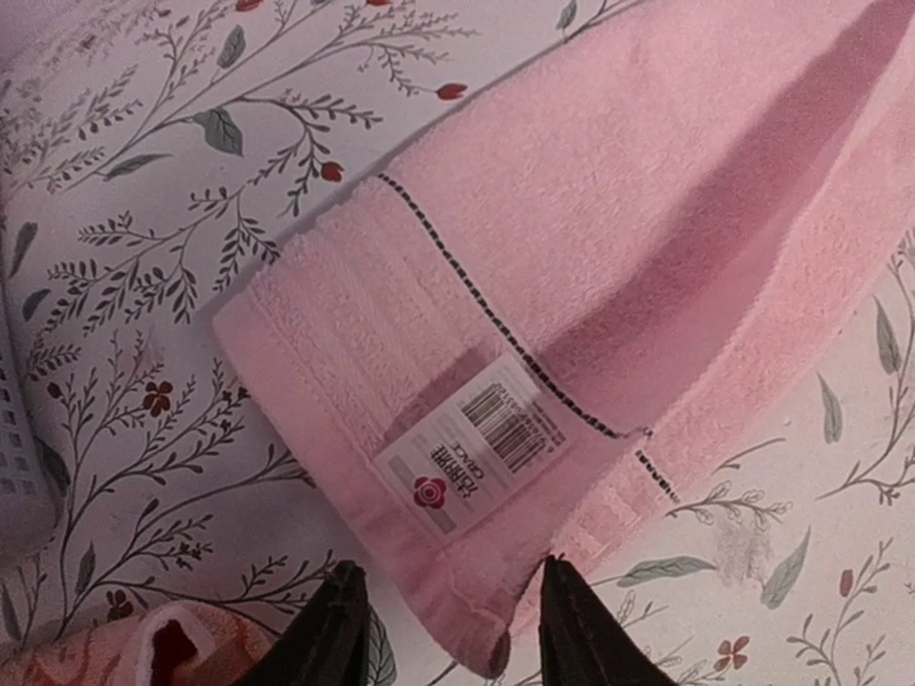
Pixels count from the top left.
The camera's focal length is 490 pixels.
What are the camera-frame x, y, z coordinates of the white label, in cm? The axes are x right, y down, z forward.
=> (0.7, 3.5, 14.7)
